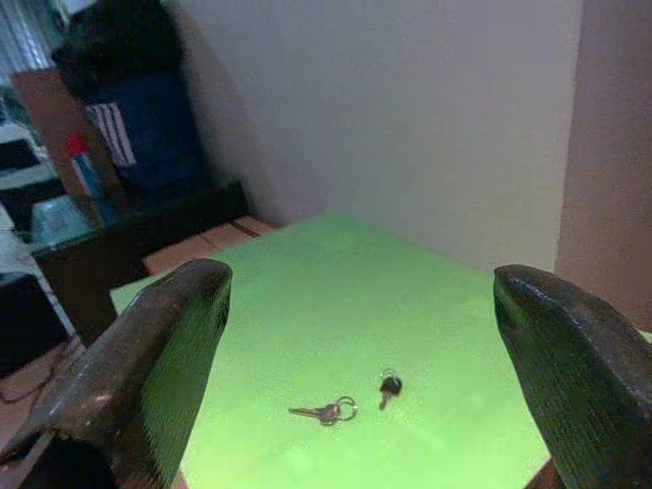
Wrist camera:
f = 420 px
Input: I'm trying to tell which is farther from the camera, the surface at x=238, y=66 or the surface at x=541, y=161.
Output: The surface at x=238, y=66
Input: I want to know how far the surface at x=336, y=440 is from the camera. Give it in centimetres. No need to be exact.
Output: 39 cm
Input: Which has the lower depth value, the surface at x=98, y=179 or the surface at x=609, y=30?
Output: The surface at x=609, y=30
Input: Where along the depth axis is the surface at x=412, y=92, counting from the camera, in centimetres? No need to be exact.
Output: 57 cm
